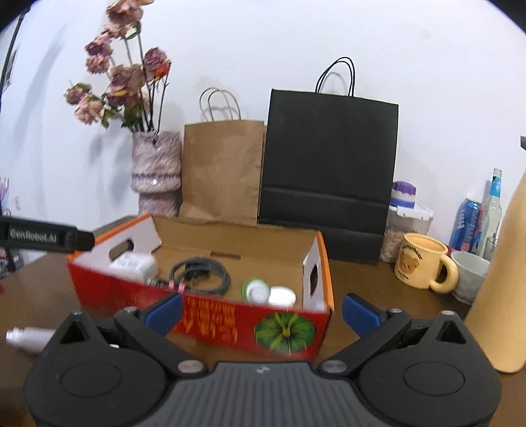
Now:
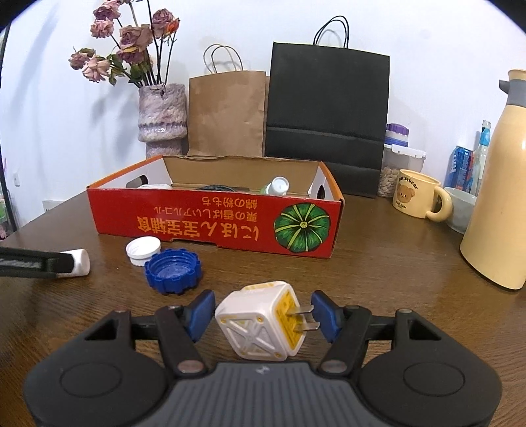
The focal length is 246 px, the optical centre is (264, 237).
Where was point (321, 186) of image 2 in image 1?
[315, 267]
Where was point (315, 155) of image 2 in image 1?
[313, 218]
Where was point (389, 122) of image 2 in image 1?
[395, 180]
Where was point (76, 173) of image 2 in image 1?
[74, 209]
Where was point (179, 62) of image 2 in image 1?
[175, 104]
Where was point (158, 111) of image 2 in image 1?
[150, 162]
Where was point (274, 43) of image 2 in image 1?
[273, 91]
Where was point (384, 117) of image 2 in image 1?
[389, 176]
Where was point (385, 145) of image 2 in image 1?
[390, 207]
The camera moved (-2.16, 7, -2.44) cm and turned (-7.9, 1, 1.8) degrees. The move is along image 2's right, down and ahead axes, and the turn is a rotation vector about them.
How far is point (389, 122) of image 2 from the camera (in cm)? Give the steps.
In image 1: (395, 180)
Lens distortion: too large to triangulate
Estimated depth ≈ 50.7 cm
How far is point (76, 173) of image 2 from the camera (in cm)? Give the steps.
In image 1: (74, 209)
Lens distortion: too large to triangulate
Estimated depth ≈ 75.4 cm
